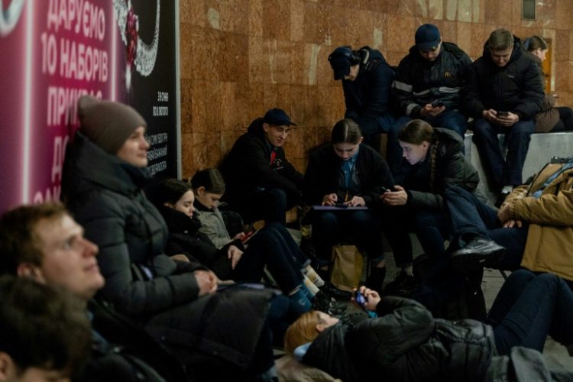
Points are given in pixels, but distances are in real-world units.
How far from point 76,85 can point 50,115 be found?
15.5 inches

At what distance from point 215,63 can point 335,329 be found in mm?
5010

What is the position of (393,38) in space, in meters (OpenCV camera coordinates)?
(1.28, -1.82, 11.45)

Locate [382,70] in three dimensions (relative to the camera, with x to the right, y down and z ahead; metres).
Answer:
(0.88, -1.11, 8.81)

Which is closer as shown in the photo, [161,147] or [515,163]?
[161,147]

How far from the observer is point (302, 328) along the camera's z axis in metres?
4.21

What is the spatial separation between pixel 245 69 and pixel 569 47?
6.17m

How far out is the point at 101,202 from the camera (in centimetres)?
348

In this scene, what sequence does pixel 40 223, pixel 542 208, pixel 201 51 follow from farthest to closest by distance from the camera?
pixel 201 51 → pixel 542 208 → pixel 40 223

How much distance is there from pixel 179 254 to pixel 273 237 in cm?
73

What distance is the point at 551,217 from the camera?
17.9 ft

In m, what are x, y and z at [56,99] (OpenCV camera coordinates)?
(-0.90, -0.36, 3.74)

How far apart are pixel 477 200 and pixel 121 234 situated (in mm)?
3325

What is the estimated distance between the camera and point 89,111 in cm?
378

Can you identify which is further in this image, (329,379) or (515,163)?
(515,163)

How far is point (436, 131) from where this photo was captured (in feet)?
22.7

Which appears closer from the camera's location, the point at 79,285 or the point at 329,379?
the point at 79,285

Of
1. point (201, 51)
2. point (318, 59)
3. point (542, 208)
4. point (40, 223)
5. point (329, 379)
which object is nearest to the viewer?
point (40, 223)

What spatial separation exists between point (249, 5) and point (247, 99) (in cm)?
91

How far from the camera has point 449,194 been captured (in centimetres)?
618

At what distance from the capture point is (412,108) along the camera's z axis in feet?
28.6

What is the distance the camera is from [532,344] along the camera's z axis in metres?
4.47

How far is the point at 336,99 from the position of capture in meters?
10.7
